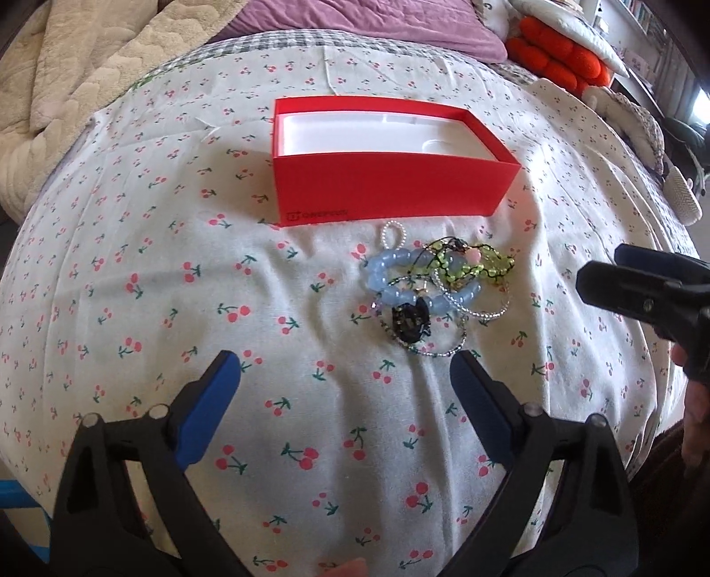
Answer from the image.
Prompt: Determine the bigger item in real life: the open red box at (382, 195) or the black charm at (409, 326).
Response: The open red box

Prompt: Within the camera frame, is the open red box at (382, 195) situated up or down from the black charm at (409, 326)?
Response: Up

